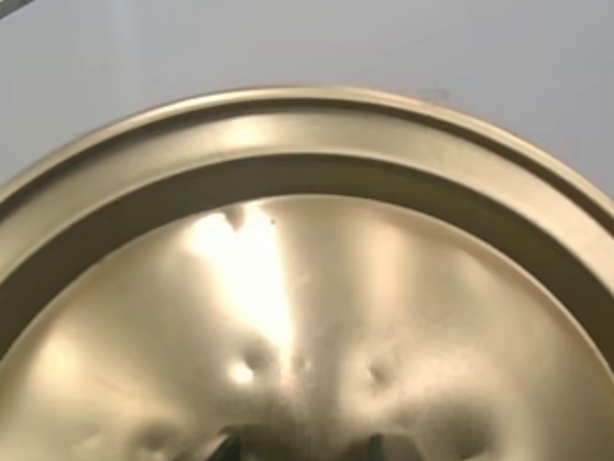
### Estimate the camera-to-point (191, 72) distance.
34.3 cm

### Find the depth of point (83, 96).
34.3 cm

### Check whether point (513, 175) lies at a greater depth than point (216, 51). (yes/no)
no

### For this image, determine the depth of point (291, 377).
13.3 cm

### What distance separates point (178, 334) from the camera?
13.8 cm

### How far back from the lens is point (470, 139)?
13.6 cm

